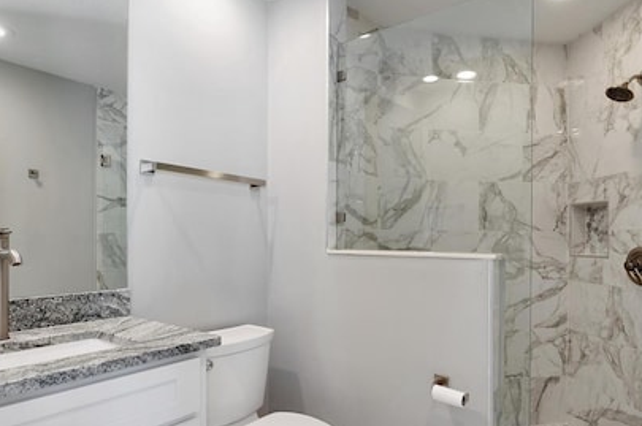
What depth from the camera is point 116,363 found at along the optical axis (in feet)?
3.46

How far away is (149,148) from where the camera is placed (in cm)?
177

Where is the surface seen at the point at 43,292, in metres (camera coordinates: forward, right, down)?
(1.48, -0.93, 0.28)

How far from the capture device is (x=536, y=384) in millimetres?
2424

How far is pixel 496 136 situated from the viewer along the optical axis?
183 centimetres

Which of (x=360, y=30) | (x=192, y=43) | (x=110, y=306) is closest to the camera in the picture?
(x=110, y=306)

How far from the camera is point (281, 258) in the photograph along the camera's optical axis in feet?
7.00

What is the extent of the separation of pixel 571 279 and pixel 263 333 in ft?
6.32

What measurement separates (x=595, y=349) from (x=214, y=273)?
7.08 feet

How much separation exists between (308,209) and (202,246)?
1.70 feet

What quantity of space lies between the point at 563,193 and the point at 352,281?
5.21 feet

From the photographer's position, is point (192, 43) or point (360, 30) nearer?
point (192, 43)

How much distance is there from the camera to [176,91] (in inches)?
73.8

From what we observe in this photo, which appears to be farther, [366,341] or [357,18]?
[357,18]

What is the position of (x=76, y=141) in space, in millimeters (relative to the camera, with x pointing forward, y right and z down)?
(1613, -876, -250)

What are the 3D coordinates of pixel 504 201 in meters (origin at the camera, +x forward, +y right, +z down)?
(1.79, 0.81, -0.04)

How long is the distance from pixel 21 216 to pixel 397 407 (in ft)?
5.03

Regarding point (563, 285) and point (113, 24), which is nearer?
point (113, 24)

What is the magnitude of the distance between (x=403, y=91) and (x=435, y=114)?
208 millimetres

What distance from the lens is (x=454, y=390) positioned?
1.45 meters

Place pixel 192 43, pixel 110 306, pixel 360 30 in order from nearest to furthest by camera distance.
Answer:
1. pixel 110 306
2. pixel 192 43
3. pixel 360 30

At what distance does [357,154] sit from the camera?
83.2 inches

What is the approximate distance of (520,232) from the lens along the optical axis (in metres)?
1.80
